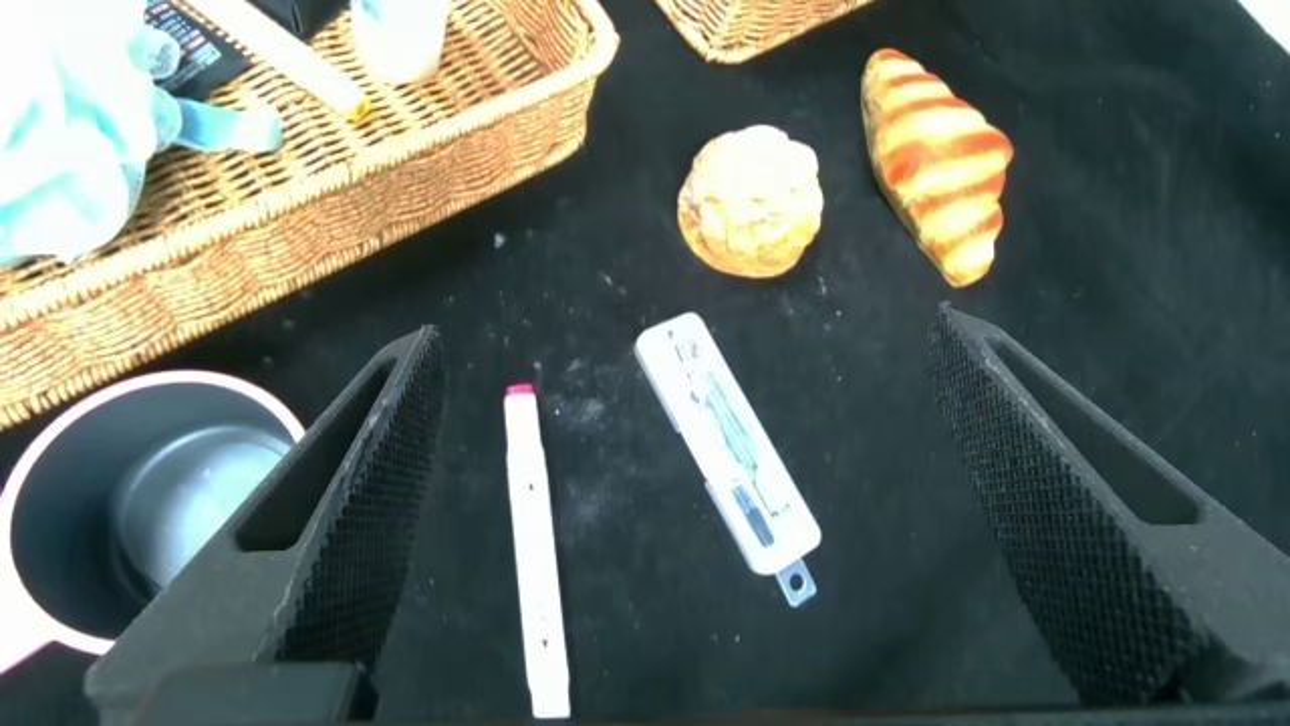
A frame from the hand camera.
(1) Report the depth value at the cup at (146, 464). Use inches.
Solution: It's about 9.6in away.
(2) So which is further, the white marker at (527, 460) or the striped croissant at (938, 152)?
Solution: Looks like the striped croissant.
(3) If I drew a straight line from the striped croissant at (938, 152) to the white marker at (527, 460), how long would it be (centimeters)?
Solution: That's roughly 28.4cm.
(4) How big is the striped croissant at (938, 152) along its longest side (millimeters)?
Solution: around 138mm
